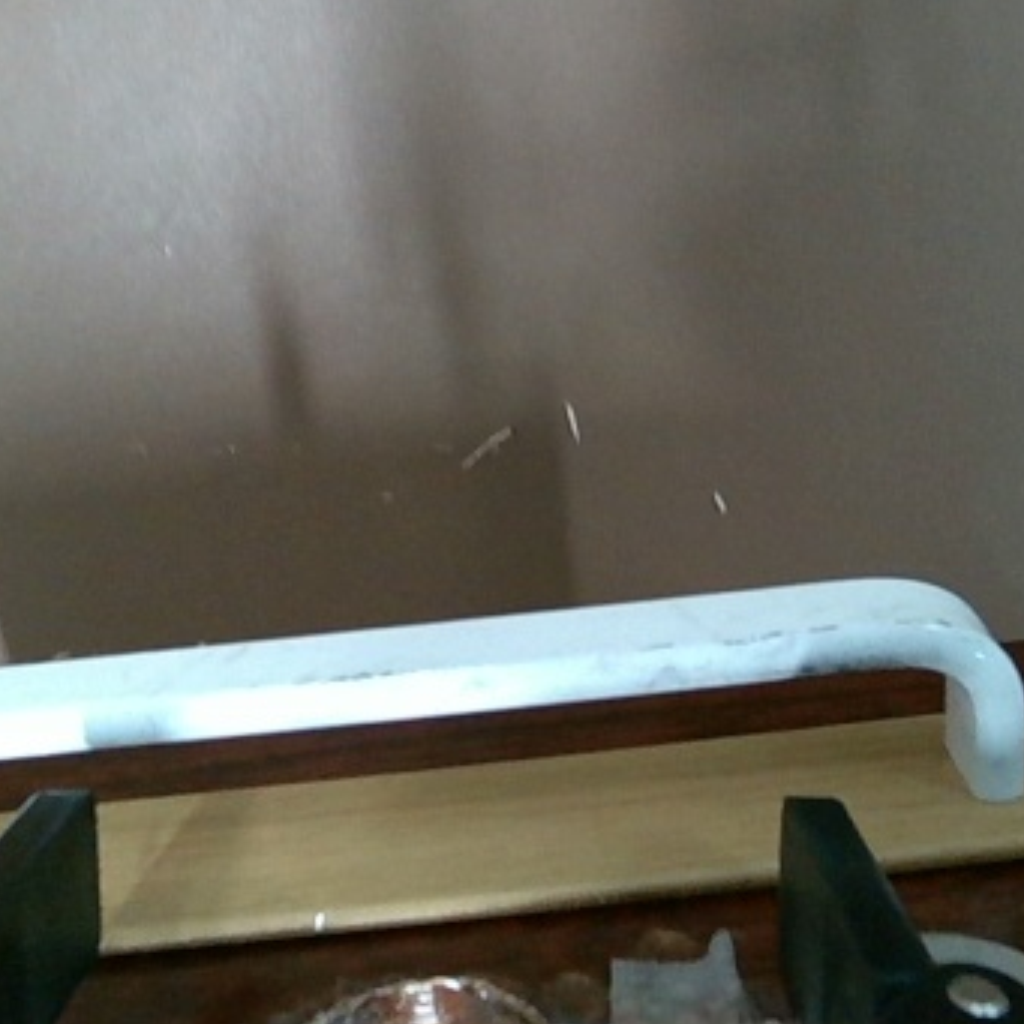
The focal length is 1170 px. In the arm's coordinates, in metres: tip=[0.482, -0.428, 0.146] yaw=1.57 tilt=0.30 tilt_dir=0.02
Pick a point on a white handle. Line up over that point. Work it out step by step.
White handle: at (418, 695)
Going straight down, the gripper lands at: (471, 403)
Offset right in the picture ≈ -0.003 m
Offset up in the picture ≈ 0.015 m, after correcting for the viewing angle (in raw pixels, the point is below the landing spot)
Picture right, in the arm's axes = (cos(yaw), sin(yaw)) = (cos(1.57), sin(1.57)) = (0.001, 1.000)
Picture up, in the arm's axes = (-sin(yaw), cos(yaw)) = (-1.000, 0.001)
Move = offset right × picture right + offset up × picture up = -0.003 × (0.001, 1.000) + 0.015 × (-1.000, 0.001) = (-0.015, -0.003) m
Target = tip + move = (0.482, -0.428) + (-0.015, -0.003) = (0.467, -0.431) m
Length of the move = √((-0.015)² + (-0.003)²) = 0.015 m
Lined up already (within 0.02 m)? 0.015 < 0.02, so yes
